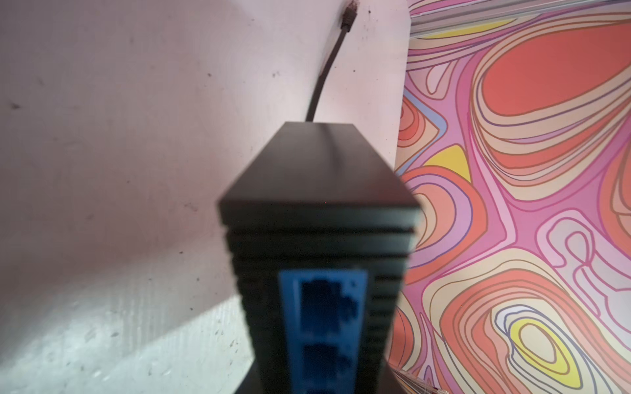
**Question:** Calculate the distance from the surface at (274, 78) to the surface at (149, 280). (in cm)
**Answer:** Around 14.0 cm

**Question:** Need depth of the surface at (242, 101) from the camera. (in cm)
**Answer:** Around 14.0 cm

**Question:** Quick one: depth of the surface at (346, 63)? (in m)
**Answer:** Around 0.264 m

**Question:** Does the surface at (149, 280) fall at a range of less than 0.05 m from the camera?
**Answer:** No

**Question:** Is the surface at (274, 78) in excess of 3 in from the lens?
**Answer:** Yes

